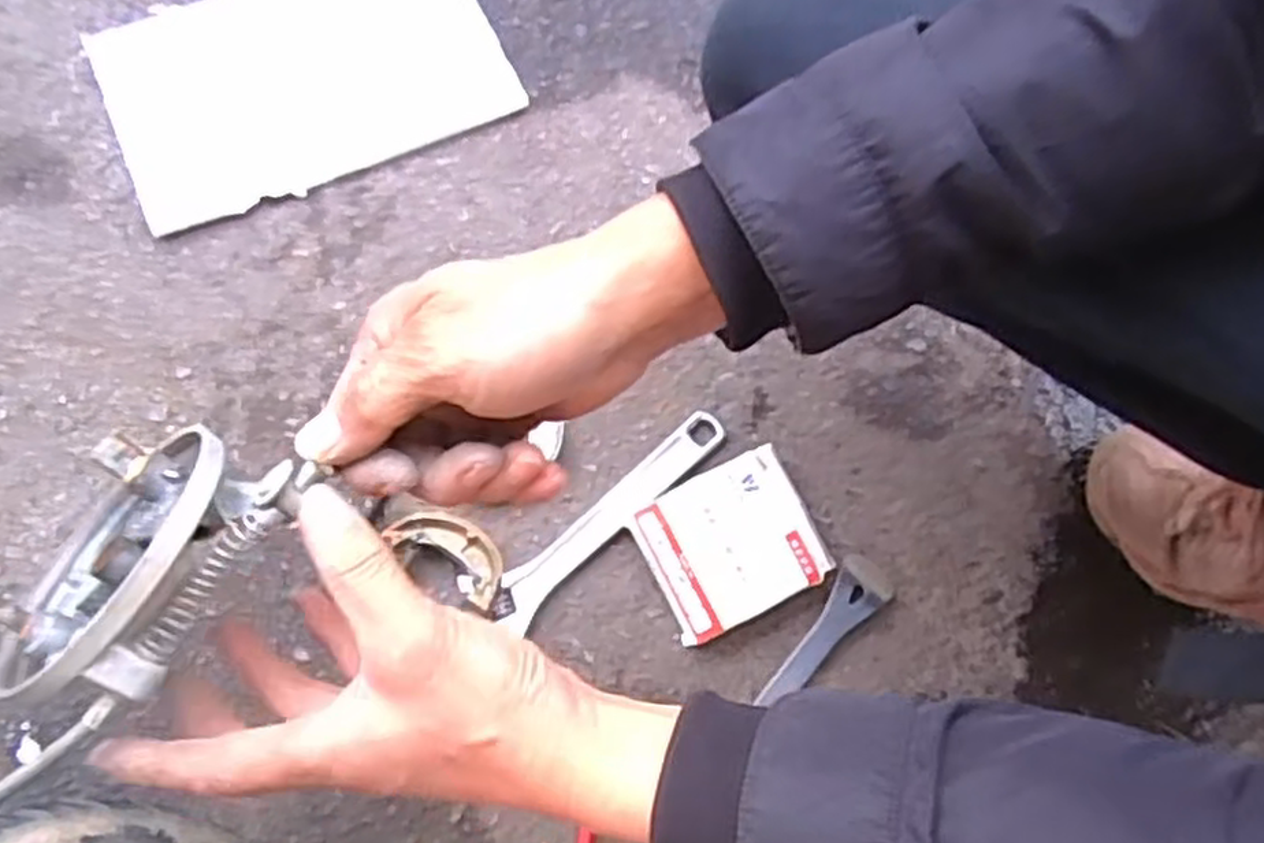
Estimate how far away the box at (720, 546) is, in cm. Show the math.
Edge pixels: (659, 587), (807, 509)
Physical size: about 10.7 cm
Size in the image = sqrt((807 - 659)^2 + (587 - 509)^2) = 167 px
Focal length: about 940 px
Distance from the camera = focal length * physical size / size in the image = 940 * 10.7 / 167 = 60.2 cm
